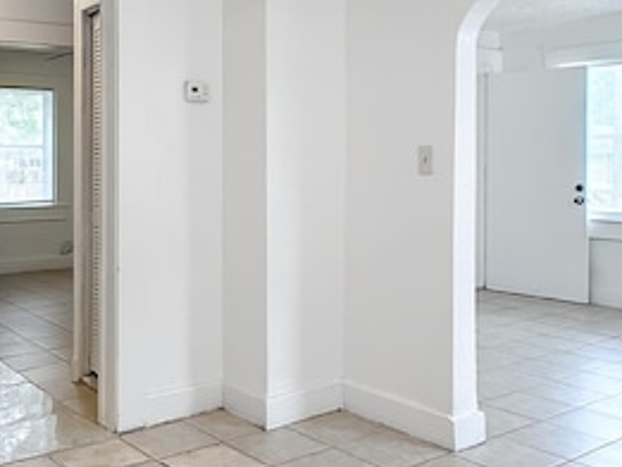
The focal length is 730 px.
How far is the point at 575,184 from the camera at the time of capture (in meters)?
6.58

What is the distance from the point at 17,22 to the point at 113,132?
1.95 m

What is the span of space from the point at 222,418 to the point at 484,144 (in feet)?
14.7

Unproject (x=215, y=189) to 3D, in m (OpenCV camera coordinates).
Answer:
(-0.48, -0.23, 3.59)

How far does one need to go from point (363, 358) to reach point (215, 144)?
1.27m

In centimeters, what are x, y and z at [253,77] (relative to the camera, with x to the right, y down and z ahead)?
(-28, -75, 339)

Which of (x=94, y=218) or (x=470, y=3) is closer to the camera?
(x=470, y=3)

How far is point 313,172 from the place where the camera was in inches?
141

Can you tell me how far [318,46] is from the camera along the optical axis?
3.53 m

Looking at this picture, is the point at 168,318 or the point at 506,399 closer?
the point at 168,318

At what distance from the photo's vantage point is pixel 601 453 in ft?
11.2

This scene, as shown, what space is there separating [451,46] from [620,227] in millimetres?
3861

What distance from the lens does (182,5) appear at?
11.0 feet

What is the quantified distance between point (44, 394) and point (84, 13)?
205 cm

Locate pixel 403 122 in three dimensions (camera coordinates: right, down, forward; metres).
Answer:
(0.42, -0.53, 3.43)

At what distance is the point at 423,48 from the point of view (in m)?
3.31

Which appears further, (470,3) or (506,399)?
(506,399)

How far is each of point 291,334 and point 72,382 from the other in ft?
4.52

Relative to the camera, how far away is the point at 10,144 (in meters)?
7.64

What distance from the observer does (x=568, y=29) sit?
6641 mm

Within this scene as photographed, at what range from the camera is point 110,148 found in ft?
10.7
